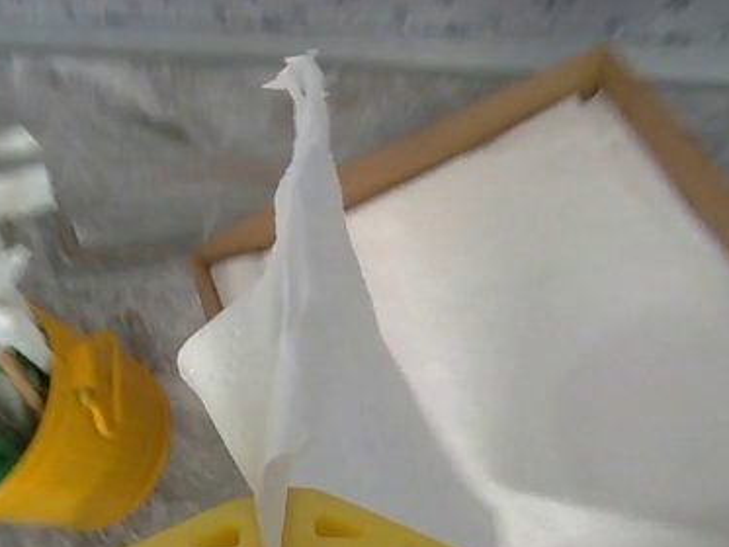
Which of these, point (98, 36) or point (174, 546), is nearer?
point (174, 546)

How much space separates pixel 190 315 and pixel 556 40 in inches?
10.02

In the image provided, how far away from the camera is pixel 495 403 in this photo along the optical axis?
13.43 inches

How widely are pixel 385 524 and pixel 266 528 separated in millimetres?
13

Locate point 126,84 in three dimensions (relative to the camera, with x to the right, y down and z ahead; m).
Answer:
(-0.150, -0.119, 0.463)

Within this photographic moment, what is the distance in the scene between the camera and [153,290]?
411 millimetres

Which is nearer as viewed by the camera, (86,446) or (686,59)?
(86,446)

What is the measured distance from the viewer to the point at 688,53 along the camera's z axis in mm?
417

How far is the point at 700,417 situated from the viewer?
0.324m

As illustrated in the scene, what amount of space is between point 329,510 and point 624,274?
289 millimetres

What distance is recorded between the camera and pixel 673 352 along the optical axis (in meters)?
0.335

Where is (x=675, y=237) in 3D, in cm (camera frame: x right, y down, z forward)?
(13.4, -1.6, 35.0)

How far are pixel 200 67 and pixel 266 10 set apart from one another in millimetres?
54

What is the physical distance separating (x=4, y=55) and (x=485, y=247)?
355 millimetres

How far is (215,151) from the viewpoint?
43.5 centimetres

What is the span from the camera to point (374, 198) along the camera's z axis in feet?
1.253

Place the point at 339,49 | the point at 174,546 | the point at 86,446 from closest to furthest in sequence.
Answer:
the point at 174,546, the point at 86,446, the point at 339,49

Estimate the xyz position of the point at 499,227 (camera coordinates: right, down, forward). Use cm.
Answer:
(6.2, -2.2, 36.7)

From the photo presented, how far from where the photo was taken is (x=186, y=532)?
7.9cm

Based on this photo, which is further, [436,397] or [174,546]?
[436,397]

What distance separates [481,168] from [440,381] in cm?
10.5

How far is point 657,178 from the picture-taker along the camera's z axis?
0.360m

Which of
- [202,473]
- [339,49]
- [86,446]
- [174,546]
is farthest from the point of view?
[339,49]
